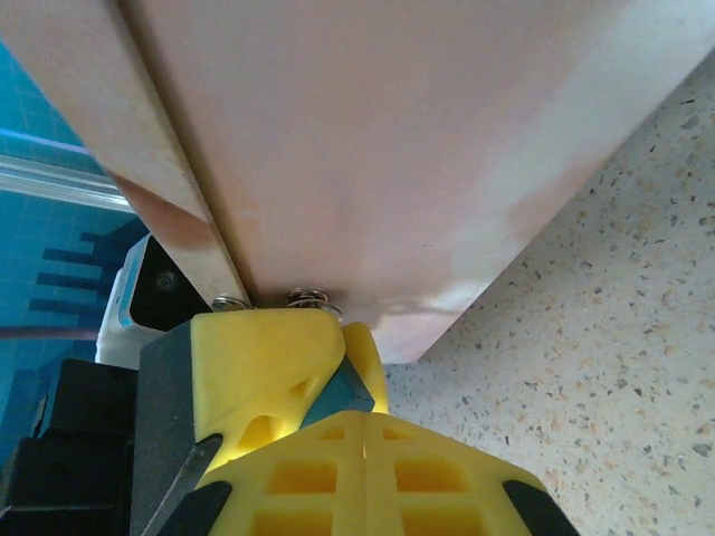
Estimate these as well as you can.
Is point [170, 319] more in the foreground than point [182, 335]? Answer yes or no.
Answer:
no
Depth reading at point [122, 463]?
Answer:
0.131 m
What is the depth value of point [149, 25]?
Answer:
0.052 m
